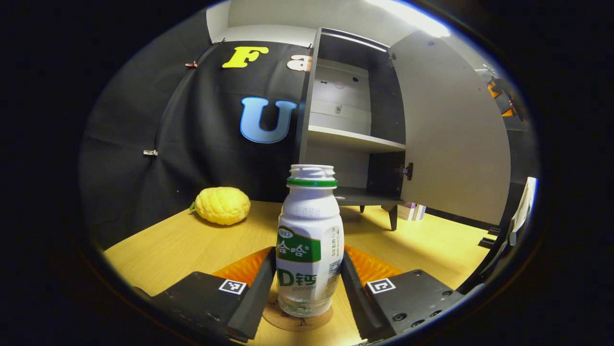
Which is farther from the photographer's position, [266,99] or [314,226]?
[266,99]

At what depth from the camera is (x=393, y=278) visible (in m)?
0.061

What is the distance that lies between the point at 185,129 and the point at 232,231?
2.350 ft

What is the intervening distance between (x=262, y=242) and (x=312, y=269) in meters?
0.318

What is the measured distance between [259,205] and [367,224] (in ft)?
1.606

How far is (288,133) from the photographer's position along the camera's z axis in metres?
0.788

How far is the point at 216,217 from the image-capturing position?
0.377 m

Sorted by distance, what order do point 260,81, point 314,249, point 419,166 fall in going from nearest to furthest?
point 314,249, point 419,166, point 260,81

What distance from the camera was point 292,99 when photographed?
0.789 meters

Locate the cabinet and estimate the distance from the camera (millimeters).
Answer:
[353, 120], 685 millimeters

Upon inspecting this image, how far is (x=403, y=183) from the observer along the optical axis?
441mm

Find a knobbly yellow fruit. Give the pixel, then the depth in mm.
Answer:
(222,205), 384 mm

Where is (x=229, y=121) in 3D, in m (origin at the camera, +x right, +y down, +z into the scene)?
(-0.410, -0.331, 0.708)

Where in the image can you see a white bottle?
(310,245)

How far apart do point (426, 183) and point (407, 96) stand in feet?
1.183

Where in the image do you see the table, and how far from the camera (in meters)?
[192,245], 0.256 meters

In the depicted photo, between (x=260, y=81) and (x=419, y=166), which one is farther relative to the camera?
(x=260, y=81)

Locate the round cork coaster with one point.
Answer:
[297, 321]

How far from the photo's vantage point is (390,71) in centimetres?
46.9

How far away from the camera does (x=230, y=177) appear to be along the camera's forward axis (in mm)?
731

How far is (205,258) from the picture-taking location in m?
0.228

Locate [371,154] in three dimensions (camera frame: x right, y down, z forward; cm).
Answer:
(31.1, -11.5, 66.8)
